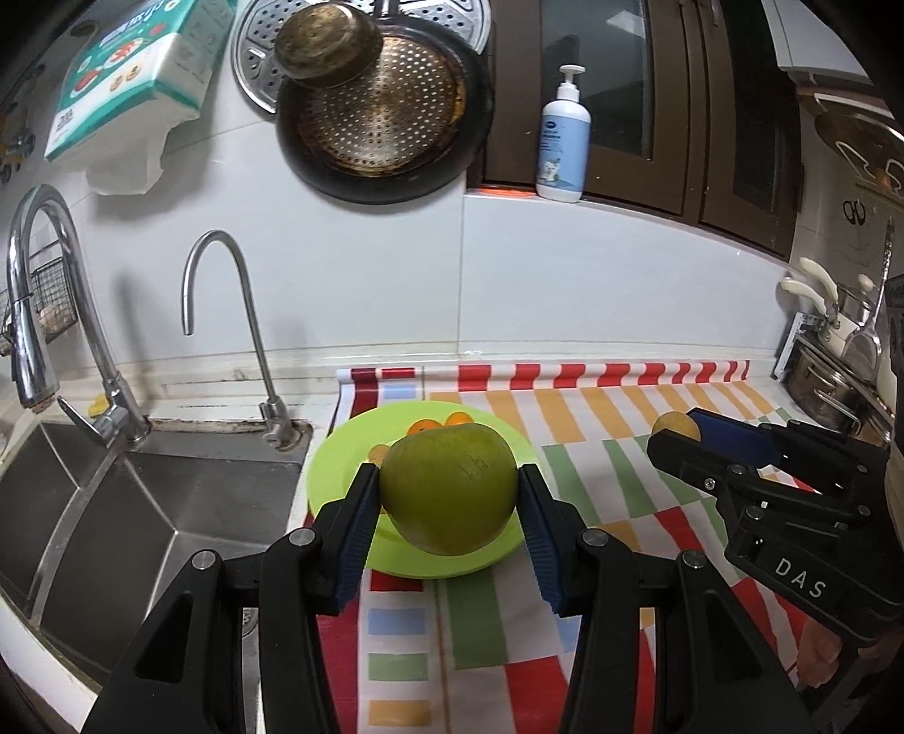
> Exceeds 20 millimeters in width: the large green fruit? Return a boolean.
true
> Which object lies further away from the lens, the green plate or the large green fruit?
The green plate is more distant.
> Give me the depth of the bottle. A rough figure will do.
Around 295 millimeters.
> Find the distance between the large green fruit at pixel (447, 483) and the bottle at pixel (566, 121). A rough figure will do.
407 millimeters or so.
